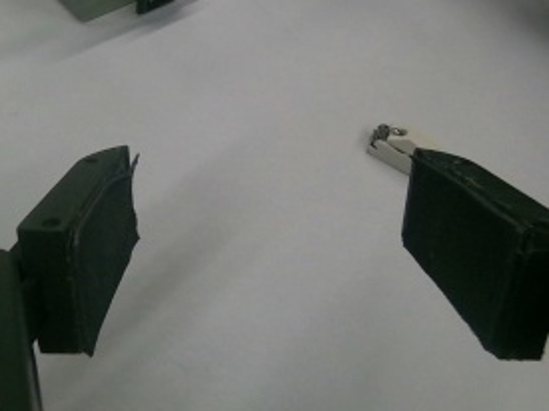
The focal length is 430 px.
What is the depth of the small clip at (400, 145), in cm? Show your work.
Physical size ≈ 1.6 cm
Opposite edges: (390, 163), (410, 130)
Size in pixels = √((410 - 390)² + (163 - 130)²) = 39 px
Depth = focal length · physical size / size in pixels = 430 · 1.6 / 39 = 17.6 cm
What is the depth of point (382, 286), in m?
0.165
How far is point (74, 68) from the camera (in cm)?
17.4
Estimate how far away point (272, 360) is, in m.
0.140
